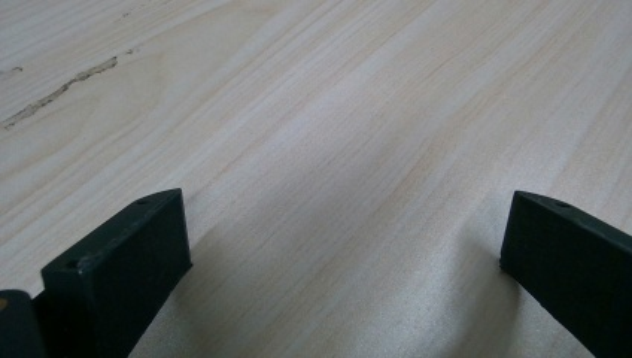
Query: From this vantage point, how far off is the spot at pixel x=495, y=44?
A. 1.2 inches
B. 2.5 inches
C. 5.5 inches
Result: C
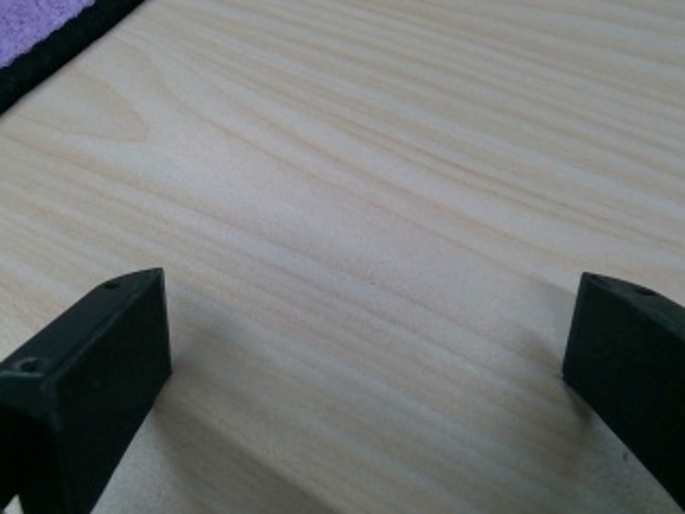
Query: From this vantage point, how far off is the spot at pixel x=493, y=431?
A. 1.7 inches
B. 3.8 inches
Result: B
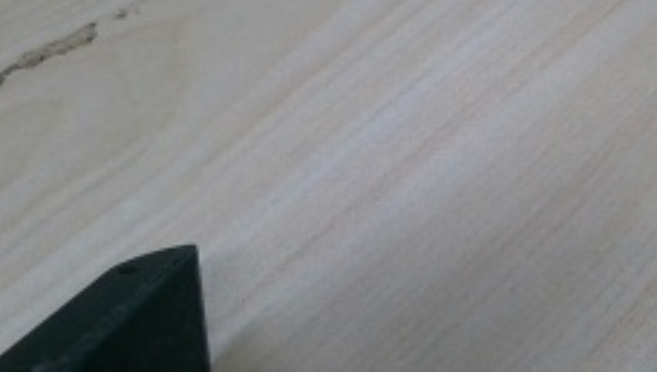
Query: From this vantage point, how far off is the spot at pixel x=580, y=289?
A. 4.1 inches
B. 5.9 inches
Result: A
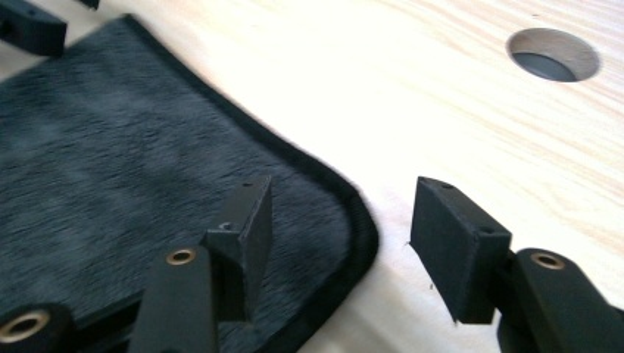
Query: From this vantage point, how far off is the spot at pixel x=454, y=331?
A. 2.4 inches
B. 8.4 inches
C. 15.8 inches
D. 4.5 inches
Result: D
